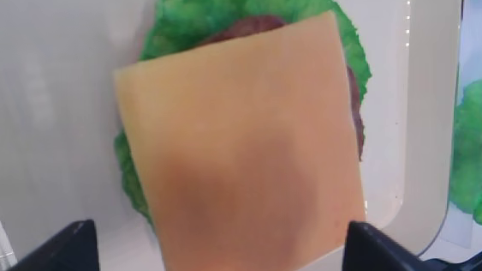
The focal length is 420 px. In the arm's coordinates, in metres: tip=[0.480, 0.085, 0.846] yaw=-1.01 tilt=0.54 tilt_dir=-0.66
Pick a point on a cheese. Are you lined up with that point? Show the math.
Cheese: at (239, 169)
Where the gripper would land: (195, 218)
Offset right in the picture ≈ 0.015 m
Offset up in the picture ≈ 0.014 m
Picture right, in the arm's axes = (cos(yaw), sin(yaw)) = (cos(-1.01), sin(-1.01)) = (0.532, -0.847)
Picture up, in the arm's axes = (-sin(yaw), cos(yaw)) = (0.847, 0.532)
Move = offset right · picture right + offset up · picture up = 0.015 · (0.532, -0.847) + 0.014 · (0.847, 0.532) = (0.020, -0.005) m
Goal = tip + move = (0.480, 0.085) + (0.020, -0.005) = (0.500, 0.080) m
Distance to move = √(0.020² + (-0.005)²) = 0.021 m
Lined up (within 0.02 m)? 0.021 ≥ 0.02, so no
